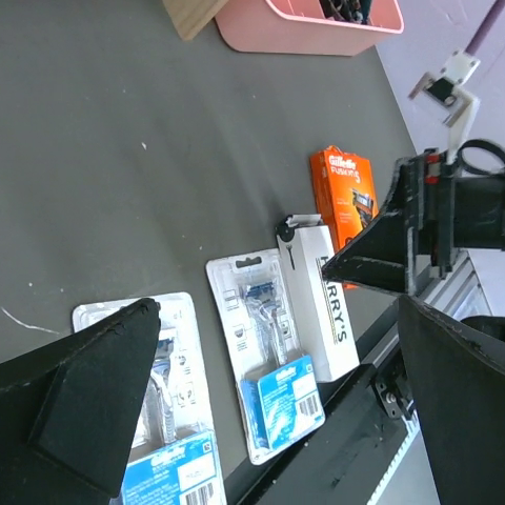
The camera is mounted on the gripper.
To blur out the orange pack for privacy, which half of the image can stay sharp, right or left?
left
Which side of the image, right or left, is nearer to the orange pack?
right
